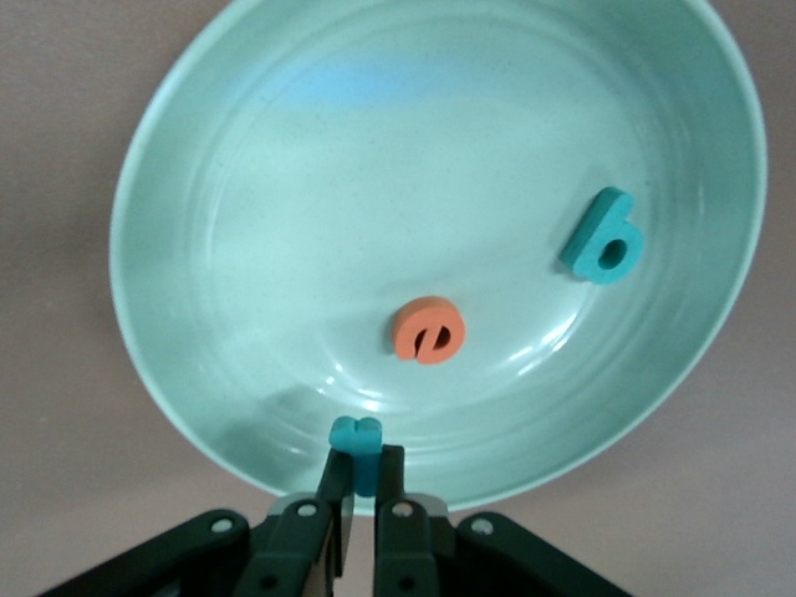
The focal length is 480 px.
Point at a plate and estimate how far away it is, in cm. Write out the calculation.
Position in the image: (341, 162)
Endpoints: (111, 254), (751, 254)
Apparent size = 751 - 111 = 640 px
Actual size ≈ 19.1 cm
Depth = focal length × actual size / apparent size = 480 × 19.1 / 640 = 14.3 cm
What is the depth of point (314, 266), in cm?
15.7
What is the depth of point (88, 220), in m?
0.14
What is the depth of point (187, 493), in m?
0.21
